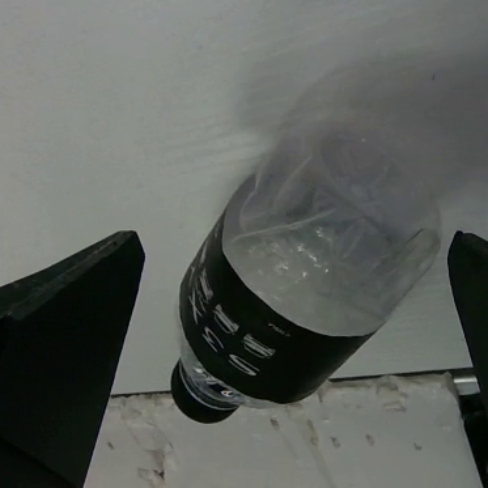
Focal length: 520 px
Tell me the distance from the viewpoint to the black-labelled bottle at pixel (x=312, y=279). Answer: 5.8 inches.
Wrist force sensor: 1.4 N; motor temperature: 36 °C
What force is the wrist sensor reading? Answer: 1.4 N
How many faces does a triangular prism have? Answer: A triangular prism has five faces: two triangles and three quadrilaterals.
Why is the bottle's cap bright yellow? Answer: It isn't; the cap is black.
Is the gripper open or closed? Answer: The gripper is open, with its two fingers well apart.
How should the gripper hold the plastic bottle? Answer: Grip it gently around the middle so the thin plastic doesn't get crushed.
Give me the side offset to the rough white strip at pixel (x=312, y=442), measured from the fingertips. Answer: Right by 0.4 inches.
